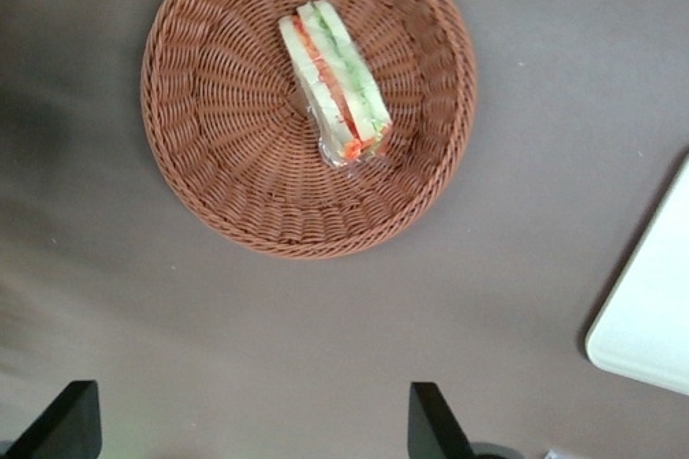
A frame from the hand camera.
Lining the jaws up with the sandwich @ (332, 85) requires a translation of 4.0 centimeters to the right and 11.3 centimeters up.
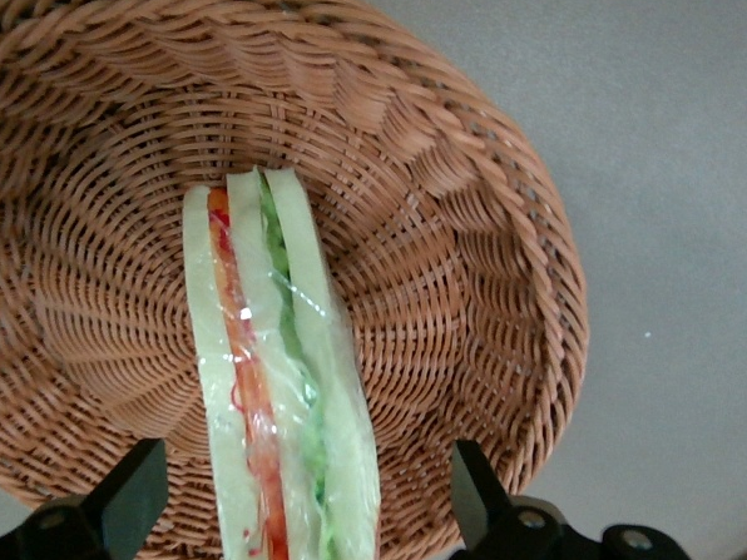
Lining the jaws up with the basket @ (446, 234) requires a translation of 5.5 centimeters to the right and 6.8 centimeters up.
